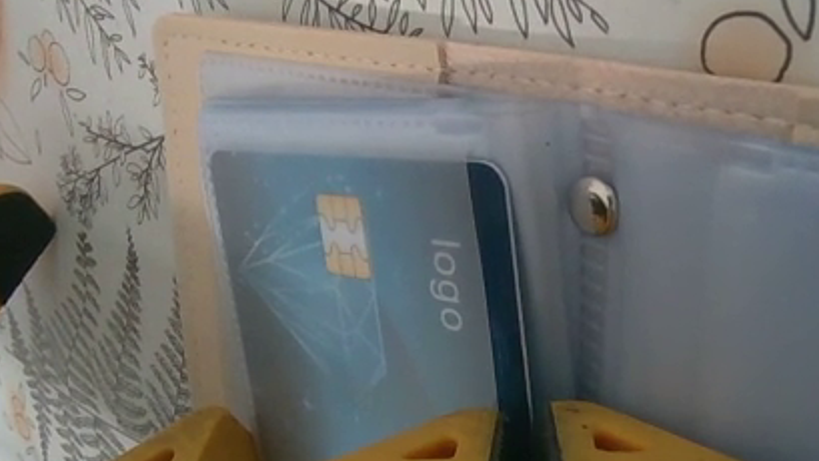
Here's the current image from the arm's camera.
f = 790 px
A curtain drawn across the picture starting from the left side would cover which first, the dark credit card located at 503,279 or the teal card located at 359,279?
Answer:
the teal card
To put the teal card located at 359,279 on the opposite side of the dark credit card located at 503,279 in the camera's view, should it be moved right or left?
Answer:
right
